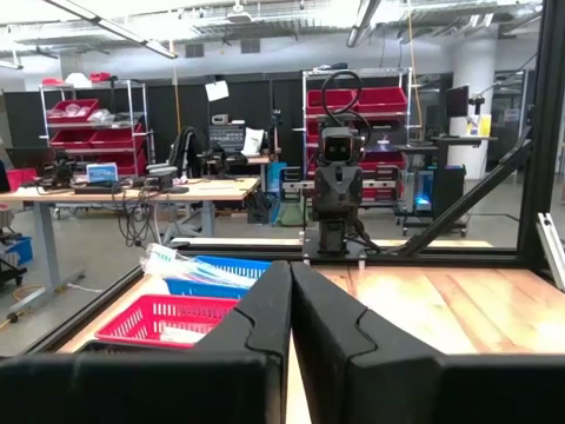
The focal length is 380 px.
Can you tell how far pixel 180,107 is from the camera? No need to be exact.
About 14 ft.

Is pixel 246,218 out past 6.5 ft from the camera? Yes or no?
Yes.

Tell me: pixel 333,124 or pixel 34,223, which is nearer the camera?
Pixel 333,124.

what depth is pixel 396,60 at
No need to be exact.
About 15 ft.

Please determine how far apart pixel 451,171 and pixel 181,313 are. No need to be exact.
About 12 ft.

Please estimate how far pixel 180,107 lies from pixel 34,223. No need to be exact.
About 7 ft.

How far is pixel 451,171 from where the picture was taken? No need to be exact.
About 12 ft.

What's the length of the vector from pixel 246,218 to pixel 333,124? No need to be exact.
About 11 ft.

